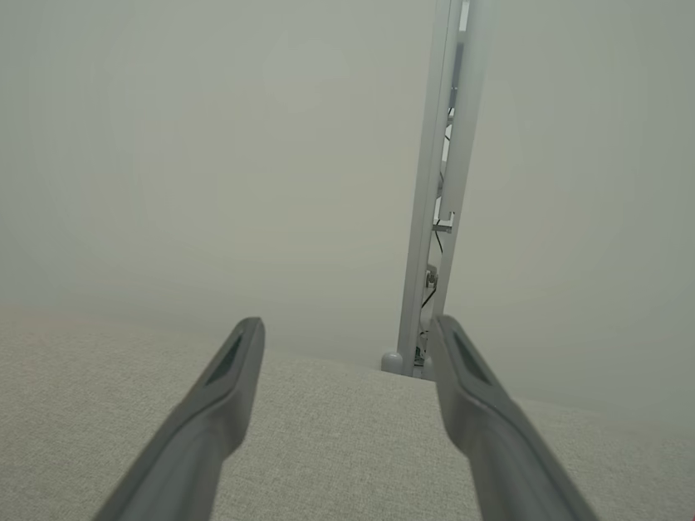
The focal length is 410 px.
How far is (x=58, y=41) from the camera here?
0.70m

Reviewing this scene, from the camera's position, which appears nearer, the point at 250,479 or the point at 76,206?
the point at 250,479

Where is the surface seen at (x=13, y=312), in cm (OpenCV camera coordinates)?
(-45.8, 7.1, 53.8)

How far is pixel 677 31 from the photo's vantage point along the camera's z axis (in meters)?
0.52

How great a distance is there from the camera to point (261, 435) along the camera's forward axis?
0.31 metres

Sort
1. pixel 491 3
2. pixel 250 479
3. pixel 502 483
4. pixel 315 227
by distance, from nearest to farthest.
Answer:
pixel 502 483, pixel 250 479, pixel 491 3, pixel 315 227

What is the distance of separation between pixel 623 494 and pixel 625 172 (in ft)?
1.50

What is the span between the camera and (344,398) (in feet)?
1.24

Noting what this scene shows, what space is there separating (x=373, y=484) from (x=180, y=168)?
2.073 ft

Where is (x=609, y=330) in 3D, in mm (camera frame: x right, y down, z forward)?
(412, 111, 636)

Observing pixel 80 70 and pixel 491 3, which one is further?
pixel 80 70

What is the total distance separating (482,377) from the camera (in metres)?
0.08

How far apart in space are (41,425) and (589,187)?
0.70 meters

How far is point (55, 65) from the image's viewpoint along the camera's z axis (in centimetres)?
71.3

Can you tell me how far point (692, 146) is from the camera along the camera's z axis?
54.9cm

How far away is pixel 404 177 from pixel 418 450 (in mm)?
444

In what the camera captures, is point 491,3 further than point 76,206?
No

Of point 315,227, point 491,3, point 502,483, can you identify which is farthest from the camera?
point 315,227

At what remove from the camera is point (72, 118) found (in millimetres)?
734

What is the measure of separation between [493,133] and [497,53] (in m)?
0.10

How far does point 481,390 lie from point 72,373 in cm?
42.8

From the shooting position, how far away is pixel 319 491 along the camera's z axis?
0.26m

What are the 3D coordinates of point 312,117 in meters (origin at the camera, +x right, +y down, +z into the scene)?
(-0.055, -0.224, 0.658)
